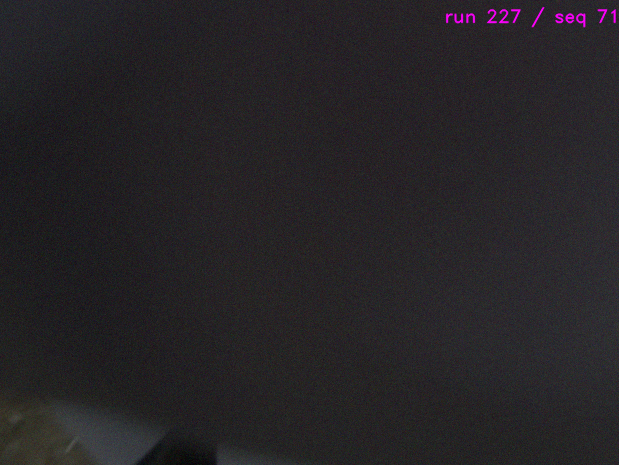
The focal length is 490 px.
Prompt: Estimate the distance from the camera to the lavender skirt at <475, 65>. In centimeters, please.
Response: About 8.9 cm.

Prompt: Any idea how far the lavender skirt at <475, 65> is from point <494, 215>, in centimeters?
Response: About 3.0 cm.

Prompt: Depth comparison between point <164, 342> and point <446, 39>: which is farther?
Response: Point <164, 342>.

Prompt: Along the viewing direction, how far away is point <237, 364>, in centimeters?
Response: About 13.0 cm.

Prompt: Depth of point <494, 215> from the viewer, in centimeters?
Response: About 10.0 cm.

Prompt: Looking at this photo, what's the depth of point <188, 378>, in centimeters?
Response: About 13.5 cm.

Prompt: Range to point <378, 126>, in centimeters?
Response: About 9.9 cm.

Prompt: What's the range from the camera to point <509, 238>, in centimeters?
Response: About 10.1 cm.

